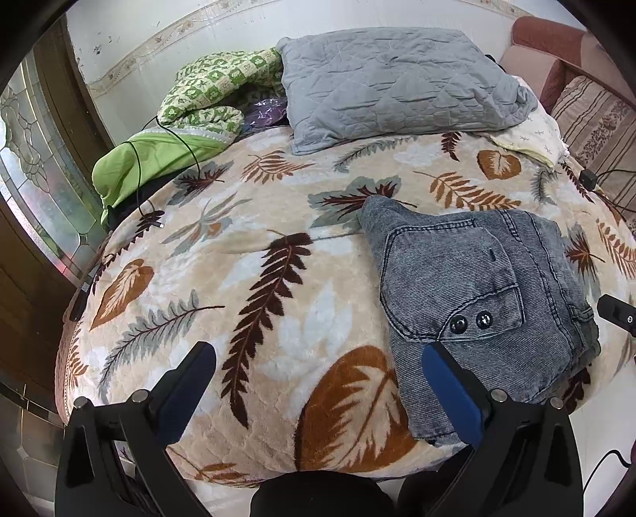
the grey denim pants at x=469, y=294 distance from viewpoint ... 166 mm.
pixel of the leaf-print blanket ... x=254, y=255
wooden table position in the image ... Not found.
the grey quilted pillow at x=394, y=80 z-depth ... 386 mm.
